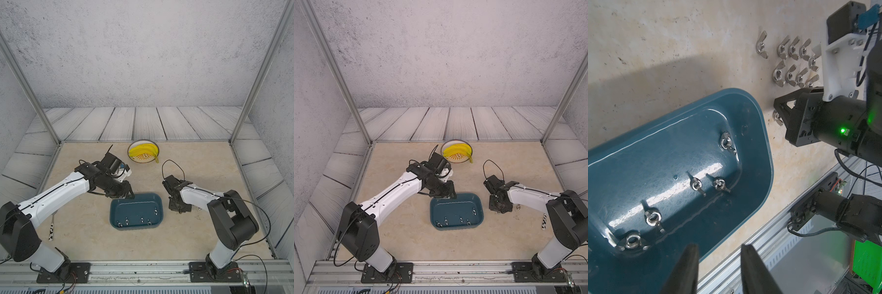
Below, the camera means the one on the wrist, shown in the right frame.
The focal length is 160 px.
The TCP must translate sideways to align with the lone nut @ (726,142), by 0.021 metres to the right.
The lone nut @ (726,142) lies ahead of the gripper tips, along the gripper axis, by 0.176 metres.
